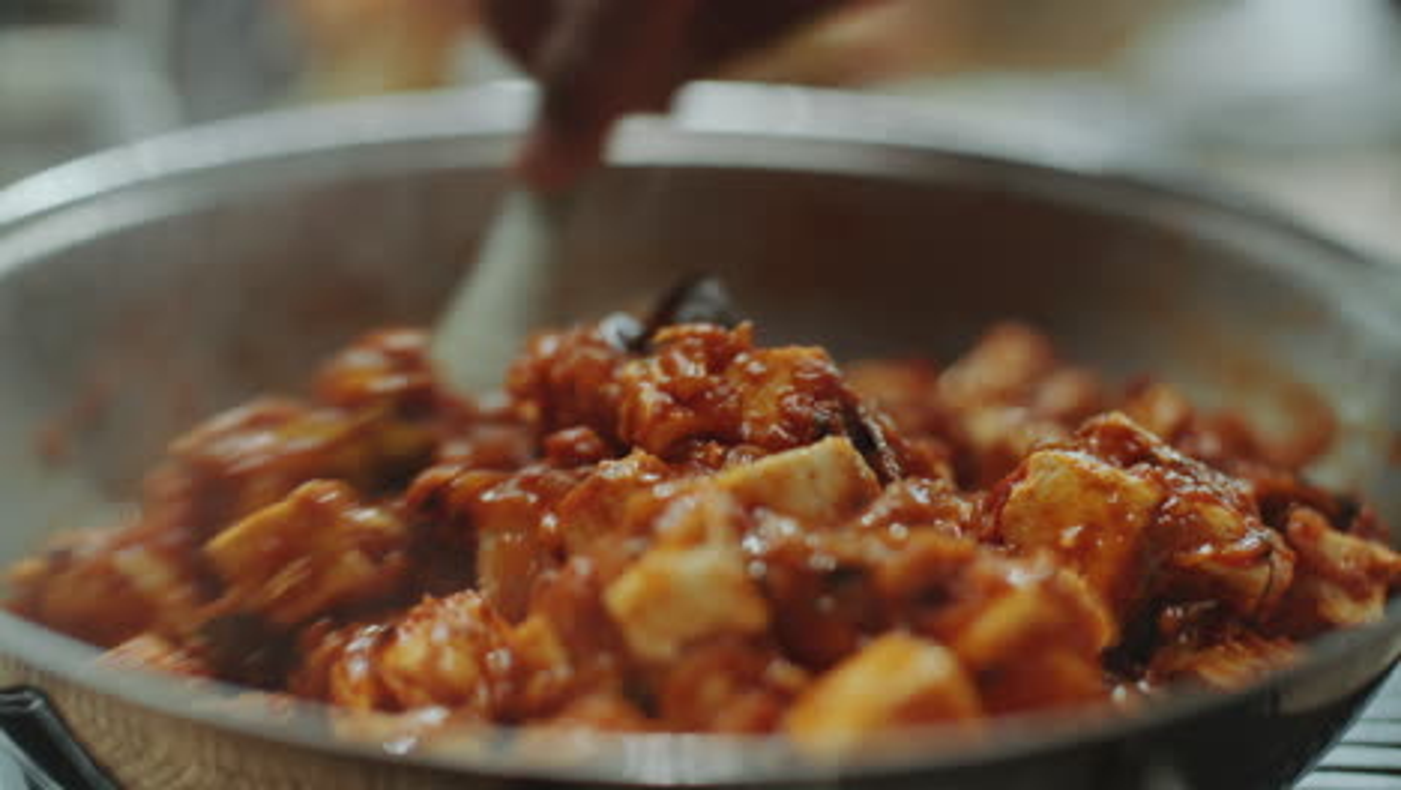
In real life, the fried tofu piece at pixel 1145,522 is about five centimetres long.
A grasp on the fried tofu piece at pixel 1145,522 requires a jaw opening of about three centimetres.
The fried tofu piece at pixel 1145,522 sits thirty-two centimetres from the camera.
